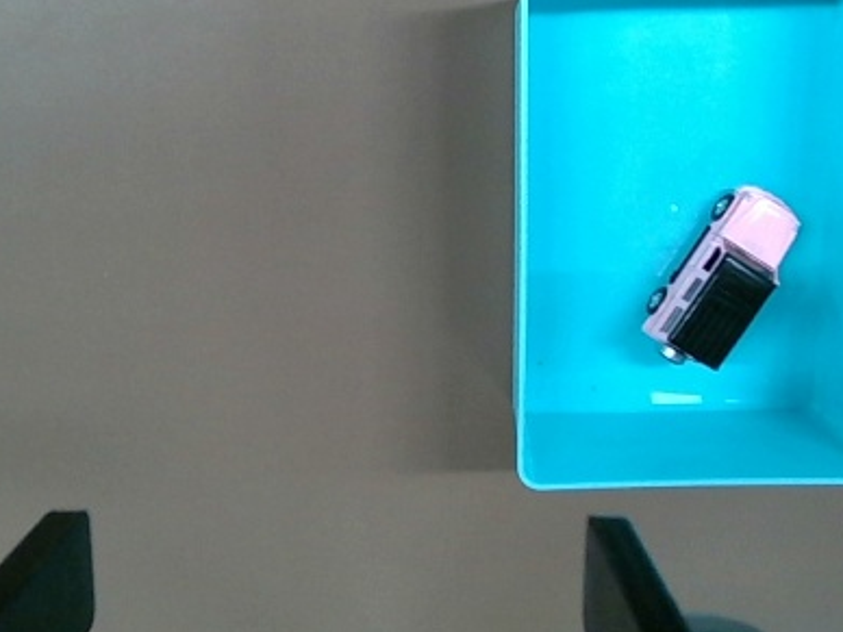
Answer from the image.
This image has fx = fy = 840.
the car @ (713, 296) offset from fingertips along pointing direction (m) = 0.348
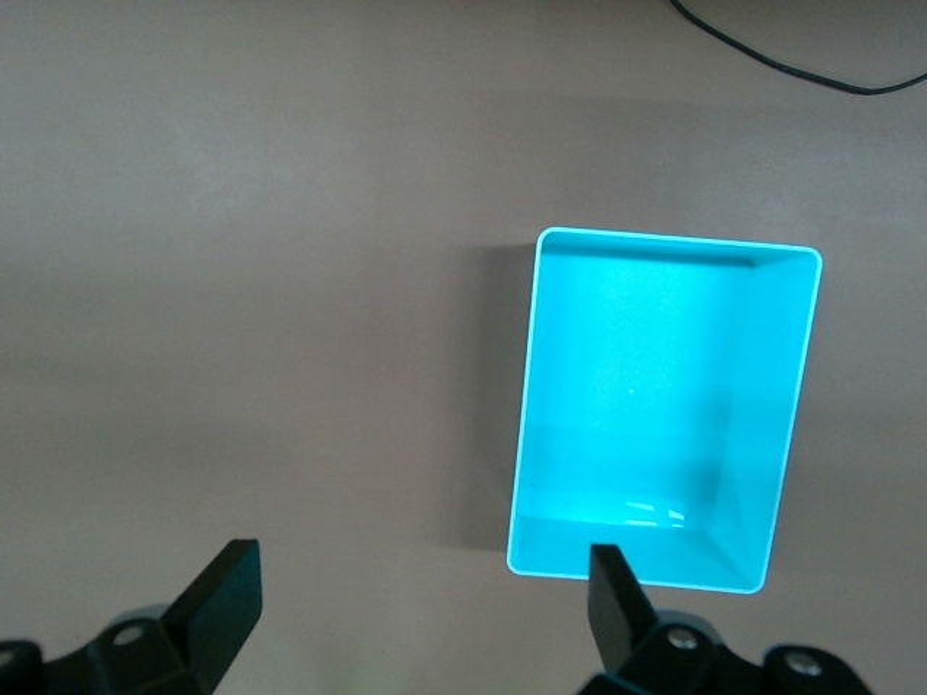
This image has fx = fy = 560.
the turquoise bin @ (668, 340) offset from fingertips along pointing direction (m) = 0.393
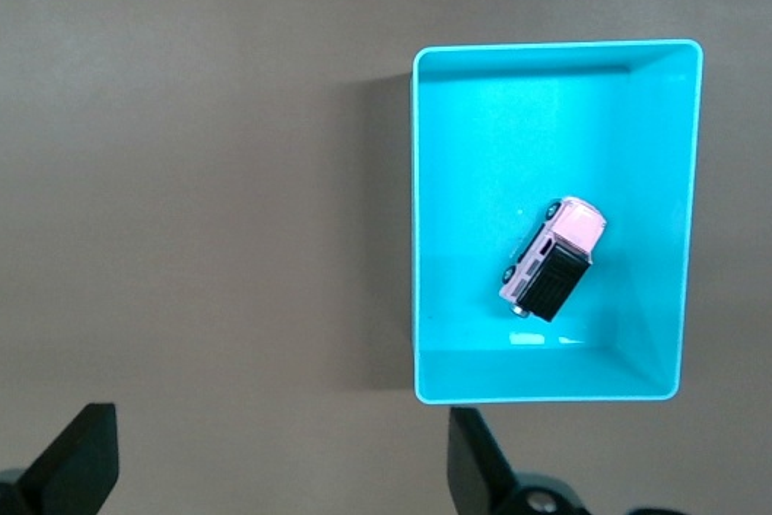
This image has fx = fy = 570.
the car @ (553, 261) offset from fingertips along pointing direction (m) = 0.341
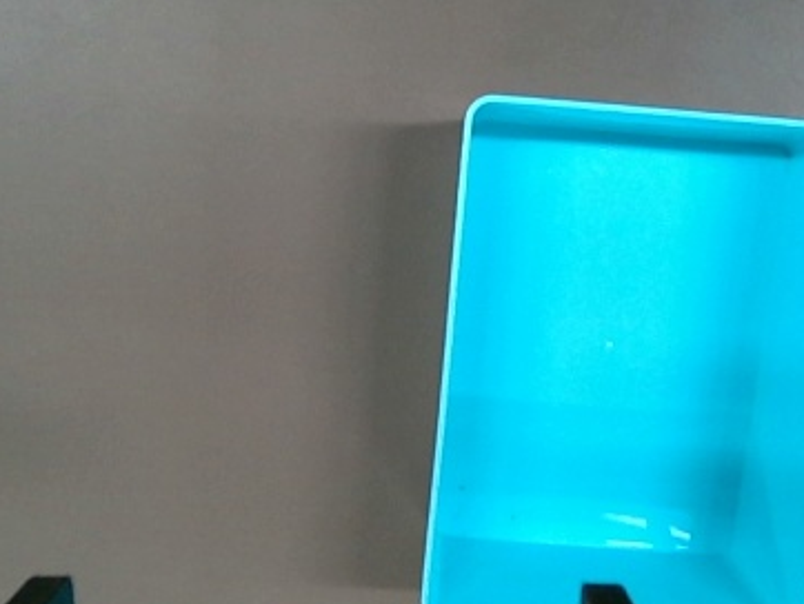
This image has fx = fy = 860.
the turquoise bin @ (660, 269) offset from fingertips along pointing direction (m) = 0.402
